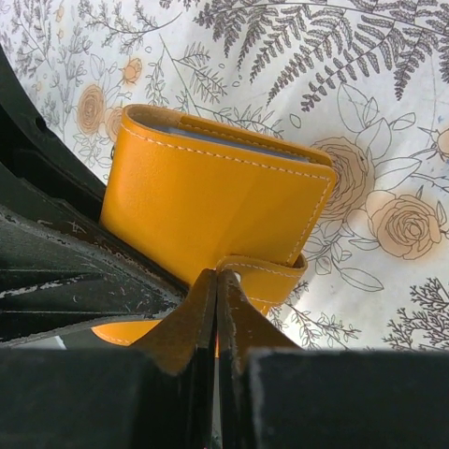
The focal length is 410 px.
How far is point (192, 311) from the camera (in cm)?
10.1
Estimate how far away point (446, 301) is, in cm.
16.0
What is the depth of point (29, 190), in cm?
12.7
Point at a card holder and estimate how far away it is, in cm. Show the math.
Pixel: (219, 191)
Edge pixels: (110, 179), (307, 236)
Size in the image = √((307 − 110)² + (236 − 179)²) = 205 px
Real size ≈ 7.1 cm
Depth = focal length × real size ÷ size in the image = 410 × 7.1 ÷ 205 = 14.2 cm
